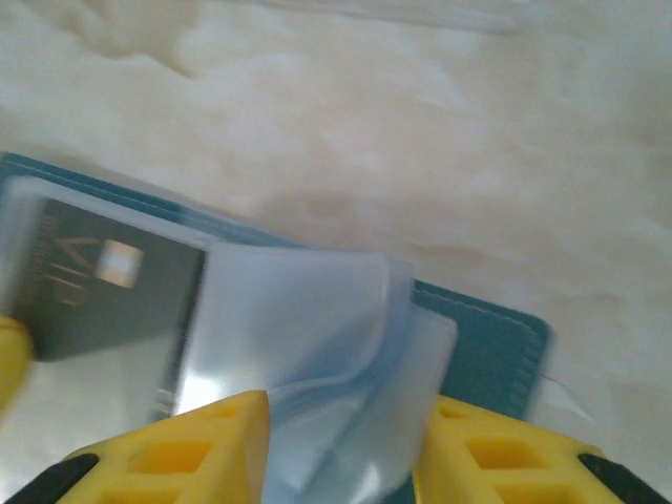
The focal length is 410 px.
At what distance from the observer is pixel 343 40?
0.116 metres

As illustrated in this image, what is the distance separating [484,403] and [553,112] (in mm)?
80

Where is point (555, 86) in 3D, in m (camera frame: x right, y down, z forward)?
(0.059, -0.046, 0.110)

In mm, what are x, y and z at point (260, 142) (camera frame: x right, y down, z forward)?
(-22, -33, 118)

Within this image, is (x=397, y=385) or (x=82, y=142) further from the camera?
(x=82, y=142)

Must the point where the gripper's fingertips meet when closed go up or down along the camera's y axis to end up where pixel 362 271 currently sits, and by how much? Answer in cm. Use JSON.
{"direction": "up", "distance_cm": 3.2}

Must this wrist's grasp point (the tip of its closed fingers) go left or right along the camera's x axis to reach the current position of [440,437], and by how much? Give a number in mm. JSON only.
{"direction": "right", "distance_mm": 17}

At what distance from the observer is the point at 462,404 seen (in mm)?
83

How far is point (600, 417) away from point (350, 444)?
0.069 meters

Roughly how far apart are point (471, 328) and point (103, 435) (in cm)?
10.6

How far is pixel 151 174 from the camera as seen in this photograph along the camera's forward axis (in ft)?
0.399

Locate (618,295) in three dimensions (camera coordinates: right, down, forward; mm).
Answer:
(75, 10, 108)

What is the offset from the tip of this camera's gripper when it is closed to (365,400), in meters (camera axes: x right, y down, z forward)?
(0.006, -0.003, 0.001)

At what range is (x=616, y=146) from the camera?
108 mm

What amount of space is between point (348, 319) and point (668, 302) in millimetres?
85

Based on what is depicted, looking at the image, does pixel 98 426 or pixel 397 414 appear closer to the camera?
pixel 397 414

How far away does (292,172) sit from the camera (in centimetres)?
11.7

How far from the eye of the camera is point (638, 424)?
0.108 meters

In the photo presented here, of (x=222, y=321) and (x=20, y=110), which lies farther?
(x=20, y=110)

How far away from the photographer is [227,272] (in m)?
0.104

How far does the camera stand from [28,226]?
4.54 inches

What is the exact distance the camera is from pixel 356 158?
0.379ft

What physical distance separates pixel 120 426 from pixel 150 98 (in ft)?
0.310

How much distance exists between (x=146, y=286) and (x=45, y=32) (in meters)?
0.087

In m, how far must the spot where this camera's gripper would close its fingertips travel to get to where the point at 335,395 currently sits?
0.004
